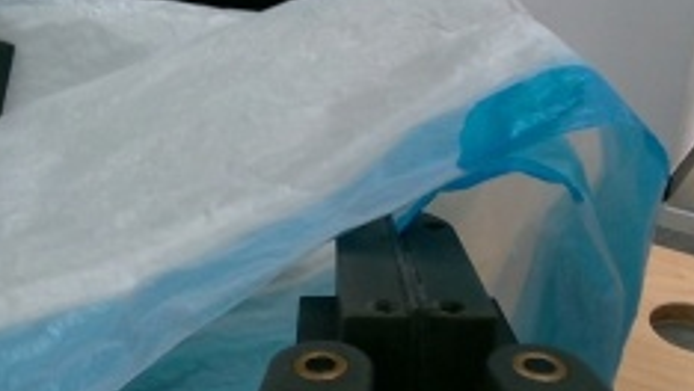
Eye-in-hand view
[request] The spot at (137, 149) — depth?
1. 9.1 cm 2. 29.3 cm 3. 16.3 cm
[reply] 3
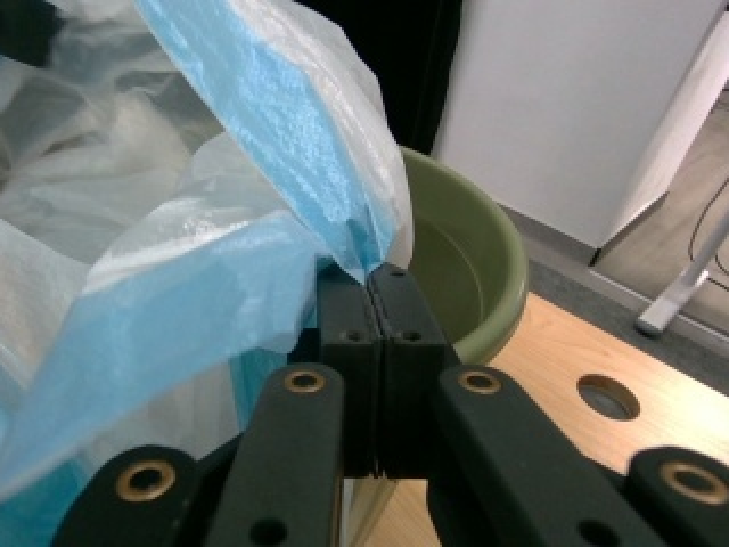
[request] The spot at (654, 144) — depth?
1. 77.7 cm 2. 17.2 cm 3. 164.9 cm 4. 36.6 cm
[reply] 3
